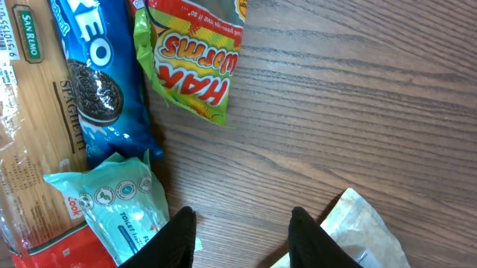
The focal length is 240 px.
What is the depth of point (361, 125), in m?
0.225
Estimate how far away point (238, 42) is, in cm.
16.9
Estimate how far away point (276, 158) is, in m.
0.229
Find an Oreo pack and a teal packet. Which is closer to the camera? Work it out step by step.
Oreo pack: pixel (93, 25), depth ≈ 15.3 cm
Teal packet: pixel (118, 190), depth ≈ 17.5 cm
Depths: 15.3 < 17.5
Closer: Oreo pack
